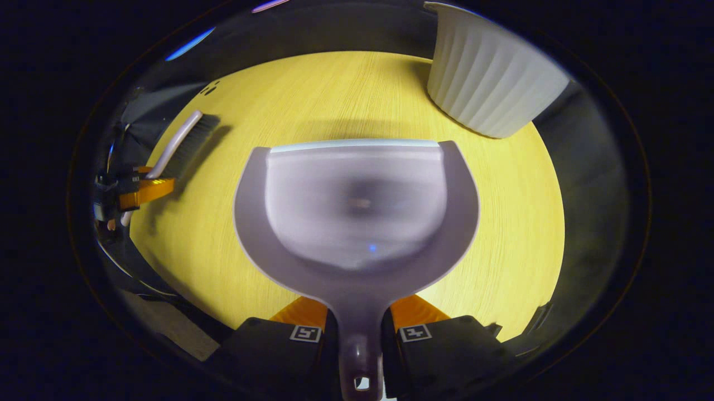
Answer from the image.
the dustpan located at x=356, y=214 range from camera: 0.16 meters.
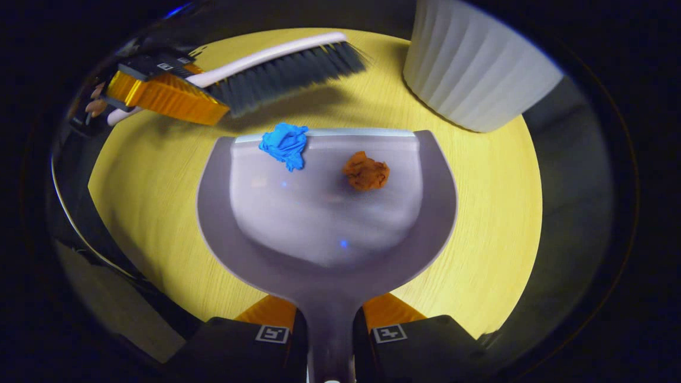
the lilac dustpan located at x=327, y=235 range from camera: 0.16 meters.
